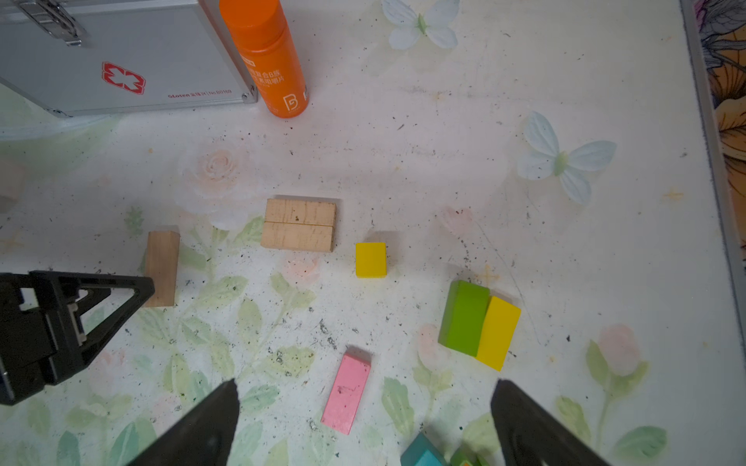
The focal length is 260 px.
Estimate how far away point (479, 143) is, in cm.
30.7
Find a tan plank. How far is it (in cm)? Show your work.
Position in the image: (161, 259)
Opposite edges: (158, 306), (164, 231)
Span in the image = √((164 − 158)² + (306 − 231)²) = 75 px
Actual span ≈ 7.4 cm
Depth = focal length × actual span ÷ span in the image = 260 × 7.4 ÷ 75 = 25.7 cm
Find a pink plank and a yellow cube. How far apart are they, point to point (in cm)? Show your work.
Pink plank: pixel (340, 410), depth ≈ 24.3 cm
Yellow cube: pixel (369, 251), depth ≈ 25.5 cm
Difference in the image plane ≈ 14.0 cm
Depth difference = 25.5 − 24.3 = 1.2 cm
Distance = √(difference in the image plane² + depth difference²) = √(14.0² + 1.2²) = 14.1 cm
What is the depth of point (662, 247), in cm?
28.0
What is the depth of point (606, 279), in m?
0.275
